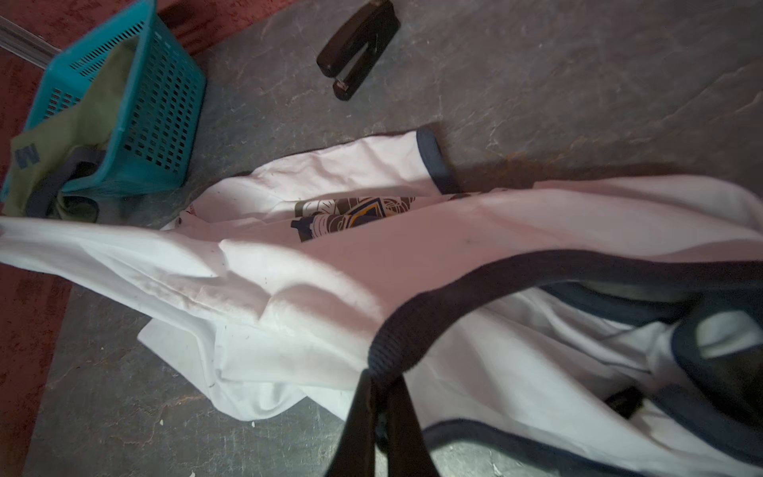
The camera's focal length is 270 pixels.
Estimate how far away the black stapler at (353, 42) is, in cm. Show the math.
True size ≈ 5.1 cm
Opposite edges: (338, 30), (377, 60)
Size in pixels = √((377 − 338)² + (60 − 30)²) = 49 px
Distance = focal length × true size / size in pixels = 270 × 5.1 / 49 = 28.1 cm
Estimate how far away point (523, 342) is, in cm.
18.1
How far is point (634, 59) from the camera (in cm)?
20.9
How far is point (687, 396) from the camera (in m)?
0.146
